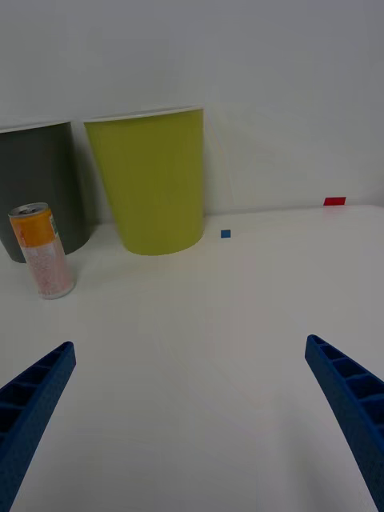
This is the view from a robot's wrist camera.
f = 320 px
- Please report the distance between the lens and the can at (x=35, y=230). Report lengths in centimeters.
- around 41.0 cm
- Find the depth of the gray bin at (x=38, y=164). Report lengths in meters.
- around 0.498 m
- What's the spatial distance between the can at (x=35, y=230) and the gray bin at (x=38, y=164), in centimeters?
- around 14.8 cm
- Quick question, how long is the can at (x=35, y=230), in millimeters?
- around 138 mm
